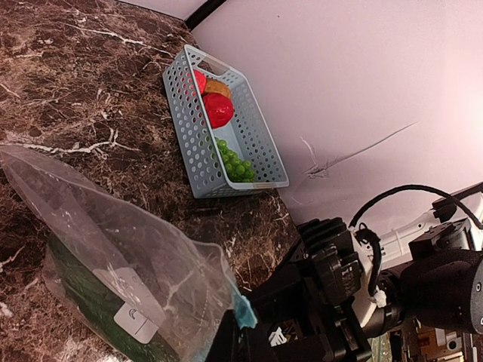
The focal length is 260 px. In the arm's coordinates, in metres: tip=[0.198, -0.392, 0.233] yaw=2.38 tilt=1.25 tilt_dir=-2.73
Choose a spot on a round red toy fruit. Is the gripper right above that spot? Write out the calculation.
Round red toy fruit: at (219, 105)
Going straight down, the gripper lands at: (80, 320)
Offset right in the image: about 0.117 m
Offset up in the image: about 0.384 m
Image right, in the arm's axes = (cos(yaw), sin(yaw)) = (cos(2.38), sin(2.38)) = (-0.724, 0.690)
Image up, in the arm's axes = (-sin(yaw), cos(yaw)) = (-0.690, -0.724)
Move = offset right * image right + offset up * image up = 0.117 * (-0.724, 0.690) + 0.384 * (-0.690, -0.724) = (-0.350, -0.197) m
Target = tip + move = (0.198, -0.392) + (-0.350, -0.197) = (-0.152, -0.589) m
Length of the move = sqrt((-0.350)^2 + (-0.197)^2) = 0.402 m
Lined up (within 0.02 m)? 0.402 >= 0.02, so no
